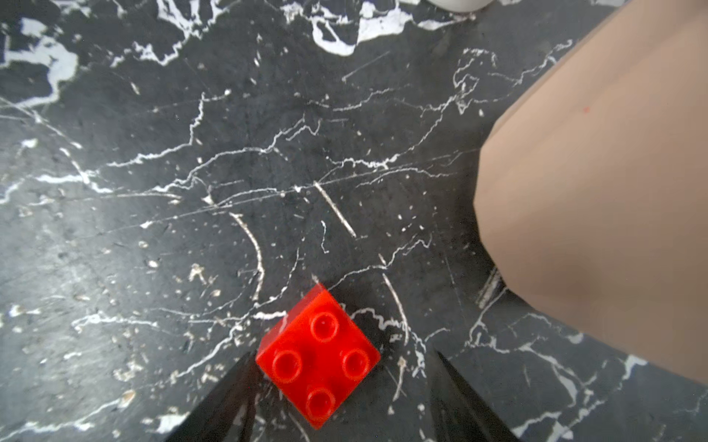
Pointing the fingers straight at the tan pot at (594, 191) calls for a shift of 6 cm right and 7 cm up.
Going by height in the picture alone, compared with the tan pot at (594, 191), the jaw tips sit lower.
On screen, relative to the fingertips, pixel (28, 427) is lower.
